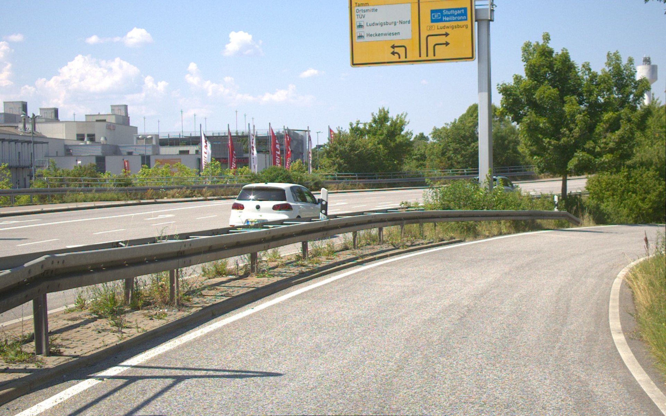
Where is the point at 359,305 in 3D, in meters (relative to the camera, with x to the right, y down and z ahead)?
(0.36, 1.29, 15.18)

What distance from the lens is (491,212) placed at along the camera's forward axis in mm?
34371

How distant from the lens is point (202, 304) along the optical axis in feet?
46.2

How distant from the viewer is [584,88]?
48.9 meters

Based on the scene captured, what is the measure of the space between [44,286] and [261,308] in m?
5.55

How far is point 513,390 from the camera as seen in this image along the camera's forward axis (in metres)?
9.19

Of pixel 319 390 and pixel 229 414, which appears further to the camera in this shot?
pixel 319 390

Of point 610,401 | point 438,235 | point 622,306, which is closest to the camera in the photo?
point 610,401

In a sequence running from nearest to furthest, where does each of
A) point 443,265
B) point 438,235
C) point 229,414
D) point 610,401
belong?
point 229,414 < point 610,401 < point 443,265 < point 438,235

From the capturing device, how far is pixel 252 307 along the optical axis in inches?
572

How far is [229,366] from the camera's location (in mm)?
9951

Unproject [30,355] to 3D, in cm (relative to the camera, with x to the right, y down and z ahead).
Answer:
(-240, 120, 948)

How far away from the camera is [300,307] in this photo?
48.6ft

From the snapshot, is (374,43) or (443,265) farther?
(374,43)

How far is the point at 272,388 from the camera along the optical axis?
29.3ft

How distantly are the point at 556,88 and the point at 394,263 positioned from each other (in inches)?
1060

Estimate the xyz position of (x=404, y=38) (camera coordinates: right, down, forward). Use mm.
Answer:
(2464, -5464, 39503)

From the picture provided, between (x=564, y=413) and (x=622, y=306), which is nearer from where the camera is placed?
(x=564, y=413)

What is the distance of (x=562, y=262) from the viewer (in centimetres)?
2472

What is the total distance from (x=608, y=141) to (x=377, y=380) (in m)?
39.9

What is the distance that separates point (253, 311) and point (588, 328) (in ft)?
12.8

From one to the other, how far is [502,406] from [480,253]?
17983mm

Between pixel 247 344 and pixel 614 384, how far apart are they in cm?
355
